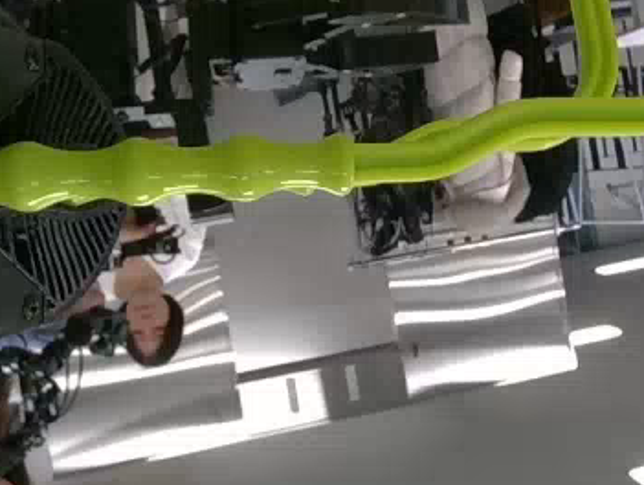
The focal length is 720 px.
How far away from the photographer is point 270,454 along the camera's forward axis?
438.0 cm

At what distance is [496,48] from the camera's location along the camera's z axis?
11.310 ft

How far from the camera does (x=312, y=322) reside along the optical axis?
413.7cm

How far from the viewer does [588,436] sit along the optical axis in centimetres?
385.2

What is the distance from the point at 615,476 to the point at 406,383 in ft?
3.866

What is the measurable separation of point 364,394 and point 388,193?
1.257m

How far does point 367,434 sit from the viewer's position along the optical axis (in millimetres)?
4431

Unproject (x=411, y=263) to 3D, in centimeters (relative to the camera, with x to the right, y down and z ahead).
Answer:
(49.5, 11.1, 397.3)

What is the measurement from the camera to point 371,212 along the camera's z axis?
3460mm

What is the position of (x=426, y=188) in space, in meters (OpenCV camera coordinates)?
(0.524, -0.274, 3.588)

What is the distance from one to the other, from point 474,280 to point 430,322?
1.116 feet

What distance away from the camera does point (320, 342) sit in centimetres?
414.0

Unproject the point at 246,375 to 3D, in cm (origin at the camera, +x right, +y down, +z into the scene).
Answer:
(-41.7, 73.6, 412.4)

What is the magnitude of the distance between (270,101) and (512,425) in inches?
97.51

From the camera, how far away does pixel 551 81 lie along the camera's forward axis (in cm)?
338.3

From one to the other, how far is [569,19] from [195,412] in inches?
117.24

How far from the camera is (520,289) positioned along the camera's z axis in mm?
4082

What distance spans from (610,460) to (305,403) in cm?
158.1
